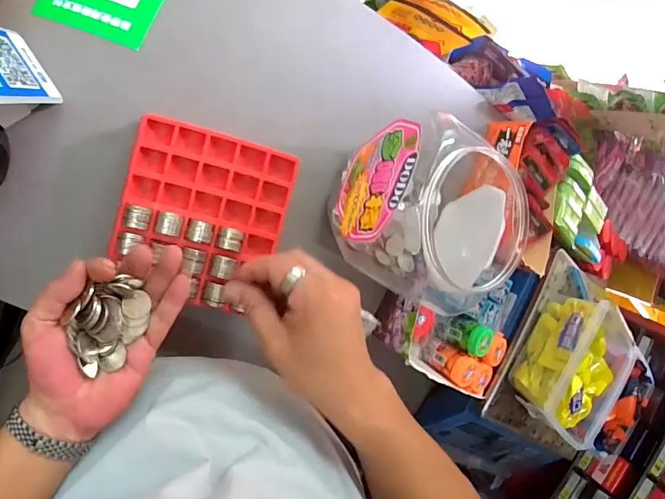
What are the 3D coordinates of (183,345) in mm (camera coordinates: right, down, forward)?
(-157, 103, 473)

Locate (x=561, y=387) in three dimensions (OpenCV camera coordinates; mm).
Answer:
(270, 136, 469)

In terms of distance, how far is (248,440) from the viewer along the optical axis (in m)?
0.32

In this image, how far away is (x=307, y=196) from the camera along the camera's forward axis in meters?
0.51

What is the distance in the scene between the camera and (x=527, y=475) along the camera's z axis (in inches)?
37.58

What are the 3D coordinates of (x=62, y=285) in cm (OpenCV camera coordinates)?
(-18.4, 2.2, 28.2)

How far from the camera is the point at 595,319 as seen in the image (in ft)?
1.58

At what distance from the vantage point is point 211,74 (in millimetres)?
441

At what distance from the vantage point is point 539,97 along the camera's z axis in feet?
2.00

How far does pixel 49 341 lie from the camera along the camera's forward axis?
0.27 m

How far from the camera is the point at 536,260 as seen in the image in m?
0.52

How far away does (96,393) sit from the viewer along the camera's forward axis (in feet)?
0.95
